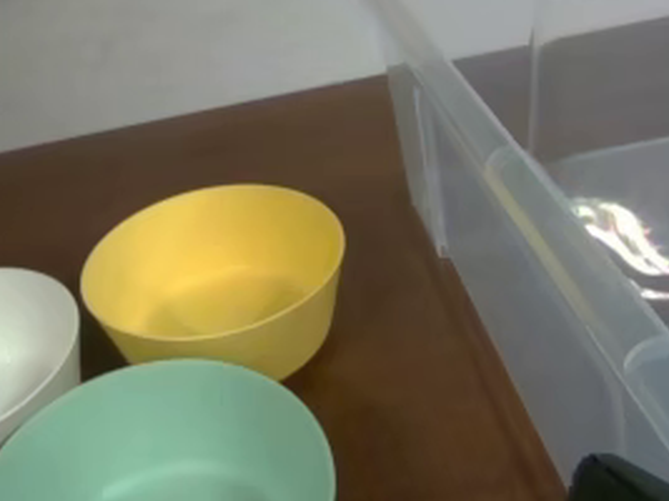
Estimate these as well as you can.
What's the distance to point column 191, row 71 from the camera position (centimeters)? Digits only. 60.0
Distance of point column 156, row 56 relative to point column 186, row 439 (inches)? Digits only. 14.2
